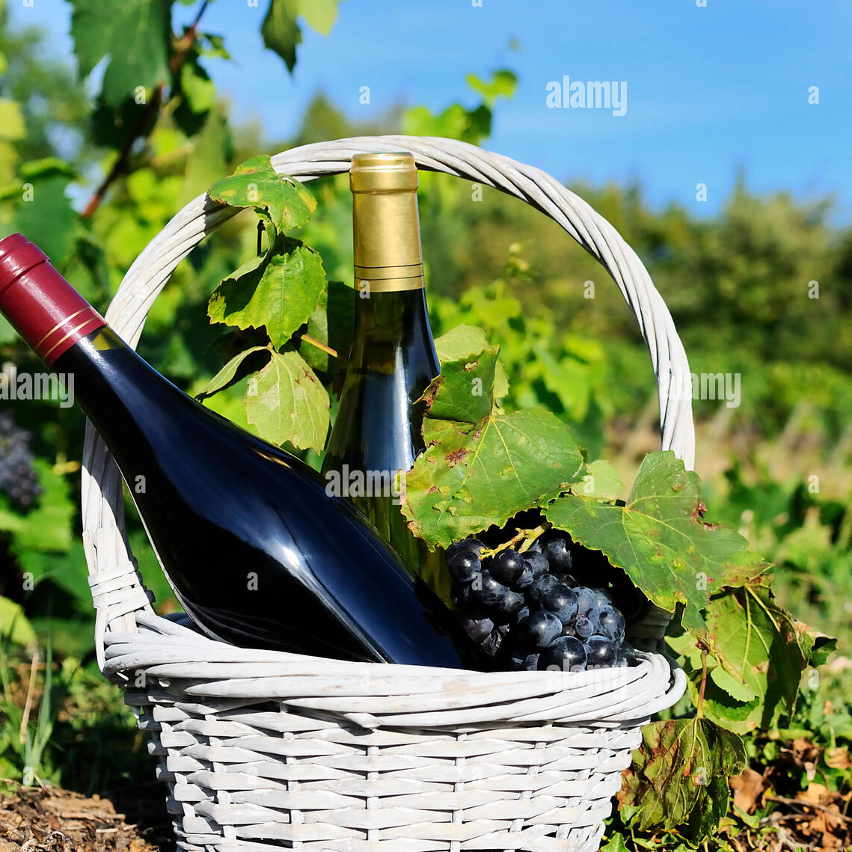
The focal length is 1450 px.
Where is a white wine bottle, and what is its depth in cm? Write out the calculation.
Position in the image: (384, 357)
Endpoints: (384, 152), (409, 567)
Apparent span = sqrt((409 - 384)**2 + (567 - 152)**2) = 416 px
Actual span ~ 21.3 cm
Distance from the camera = focal length * actual span / apparent span = 1450 * 21.3 / 416 = 74.2 cm
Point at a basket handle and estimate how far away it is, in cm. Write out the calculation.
Position in the image: (324, 163)
Endpoints: (87, 437), (607, 221)
Apparent span = sqrt((607 - 87)**2 + (437 - 221)**2) = 563 px
Actual span ~ 26.2 cm
Distance from the camera = focal length * actual span / apparent span = 1450 * 26.2 / 563 = 67.5 cm
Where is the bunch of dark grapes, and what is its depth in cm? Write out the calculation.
Position in the image: (536, 608)
Endpoints: (446, 562), (636, 658)
Apparent span = sqrt((636 - 446)**2 + (658 - 562)**2) = 213 px
Actual span ~ 9.1 cm
Distance from the camera = focal length * actual span / apparent span = 1450 * 9.1 / 213 = 61.9 cm
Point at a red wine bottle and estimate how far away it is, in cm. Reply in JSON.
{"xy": [225, 497], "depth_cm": 69.3}
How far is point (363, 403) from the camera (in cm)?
75.4
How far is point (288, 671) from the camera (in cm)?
58.5
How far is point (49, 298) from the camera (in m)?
0.653
